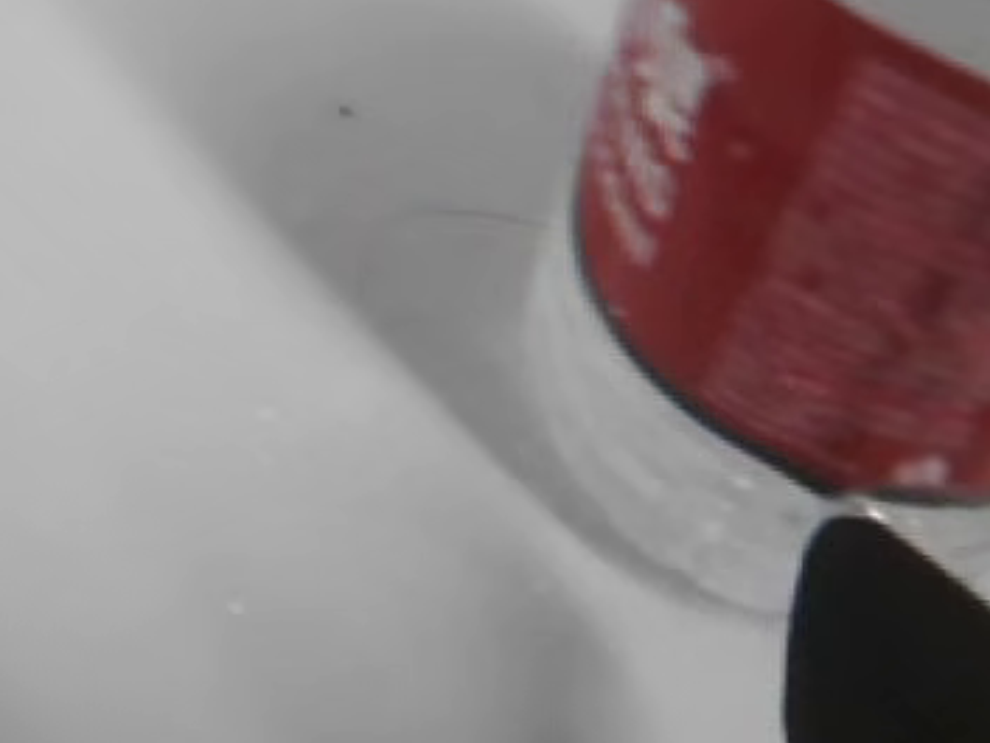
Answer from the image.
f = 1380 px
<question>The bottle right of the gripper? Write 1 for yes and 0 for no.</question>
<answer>1</answer>
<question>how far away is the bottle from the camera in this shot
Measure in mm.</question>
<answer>103</answer>
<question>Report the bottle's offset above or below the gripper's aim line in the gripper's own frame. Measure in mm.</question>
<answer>up 34</answer>
